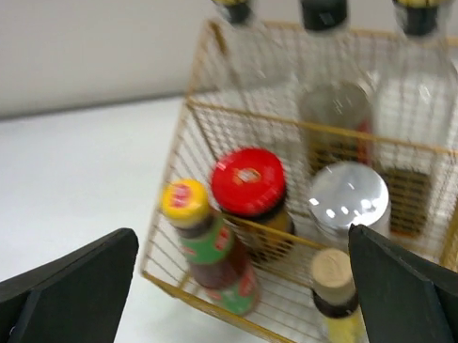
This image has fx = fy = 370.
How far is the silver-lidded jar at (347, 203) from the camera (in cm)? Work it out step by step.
Real size ~ 5.7 cm
Opposite edges: (310, 214), (388, 192)
Size in the image = sqrt((388 - 310)**2 + (214 - 192)**2) = 81 px
Depth = focal length * real size / size in the image = 370 * 5.7 / 81 = 26.0 cm
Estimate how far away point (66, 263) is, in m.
0.103
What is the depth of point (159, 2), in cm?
54.0
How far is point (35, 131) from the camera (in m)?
0.701
